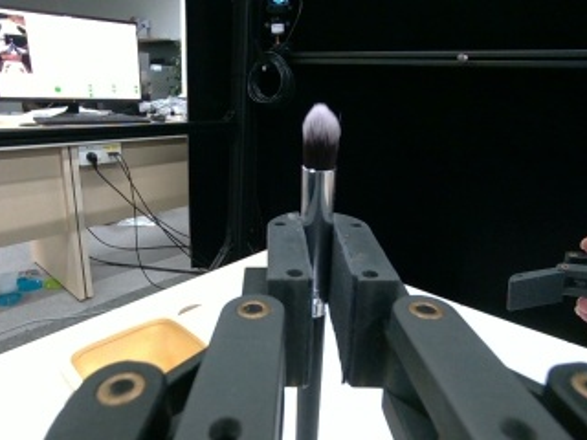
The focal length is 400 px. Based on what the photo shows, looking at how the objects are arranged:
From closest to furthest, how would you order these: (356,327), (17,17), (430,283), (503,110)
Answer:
(356,327)
(503,110)
(430,283)
(17,17)

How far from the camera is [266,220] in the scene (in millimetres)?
1556

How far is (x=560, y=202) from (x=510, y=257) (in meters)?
0.181

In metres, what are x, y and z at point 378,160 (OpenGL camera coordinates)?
(0.261, 0.183, -1.231)

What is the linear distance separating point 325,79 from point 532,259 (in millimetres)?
790

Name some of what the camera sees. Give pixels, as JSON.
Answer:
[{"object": "brush", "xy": [318, 173]}]

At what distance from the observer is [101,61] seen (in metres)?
1.708

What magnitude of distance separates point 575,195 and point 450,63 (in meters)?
0.440

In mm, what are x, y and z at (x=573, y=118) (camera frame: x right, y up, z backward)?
(640, 233, -923)

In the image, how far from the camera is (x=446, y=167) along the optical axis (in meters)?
1.114

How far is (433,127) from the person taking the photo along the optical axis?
1.111m

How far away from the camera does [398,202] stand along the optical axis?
3.998 ft

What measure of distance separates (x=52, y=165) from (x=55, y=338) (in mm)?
1202

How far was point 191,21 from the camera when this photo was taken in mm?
1270

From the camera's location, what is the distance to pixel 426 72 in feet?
3.581

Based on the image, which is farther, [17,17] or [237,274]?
[17,17]

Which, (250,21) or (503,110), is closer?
(503,110)

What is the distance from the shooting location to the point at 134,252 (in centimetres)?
215.7
